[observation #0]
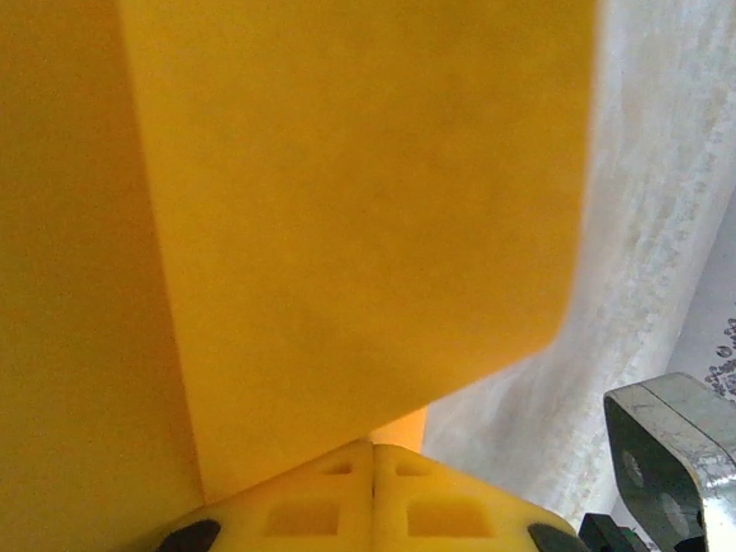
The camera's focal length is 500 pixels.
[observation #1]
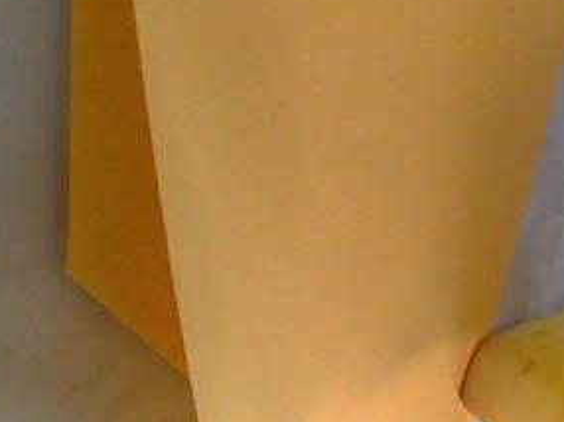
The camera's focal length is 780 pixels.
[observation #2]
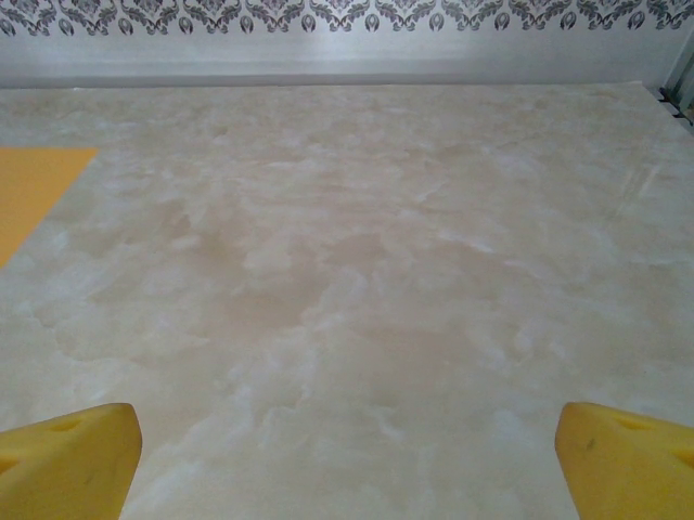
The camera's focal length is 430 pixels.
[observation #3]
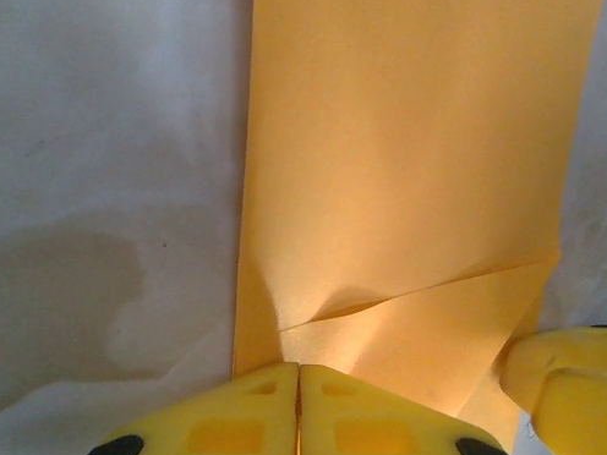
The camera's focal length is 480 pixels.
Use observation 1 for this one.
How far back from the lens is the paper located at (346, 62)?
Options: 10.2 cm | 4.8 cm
10.2 cm
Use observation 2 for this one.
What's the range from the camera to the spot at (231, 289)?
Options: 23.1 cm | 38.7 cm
23.1 cm
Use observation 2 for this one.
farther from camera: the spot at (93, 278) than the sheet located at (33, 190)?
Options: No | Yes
No
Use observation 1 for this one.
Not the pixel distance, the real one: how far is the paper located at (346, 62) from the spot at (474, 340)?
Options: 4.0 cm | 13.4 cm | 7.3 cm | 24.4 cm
7.3 cm
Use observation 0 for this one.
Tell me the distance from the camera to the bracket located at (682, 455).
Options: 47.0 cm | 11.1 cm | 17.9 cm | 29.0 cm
11.1 cm
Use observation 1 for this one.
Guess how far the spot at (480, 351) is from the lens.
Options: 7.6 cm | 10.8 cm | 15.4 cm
15.4 cm
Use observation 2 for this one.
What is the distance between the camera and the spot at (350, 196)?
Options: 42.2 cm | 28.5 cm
28.5 cm
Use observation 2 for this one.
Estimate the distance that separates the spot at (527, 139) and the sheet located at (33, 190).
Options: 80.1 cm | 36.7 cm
36.7 cm
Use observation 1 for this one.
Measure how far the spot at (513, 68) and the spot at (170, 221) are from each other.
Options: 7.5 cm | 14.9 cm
7.5 cm
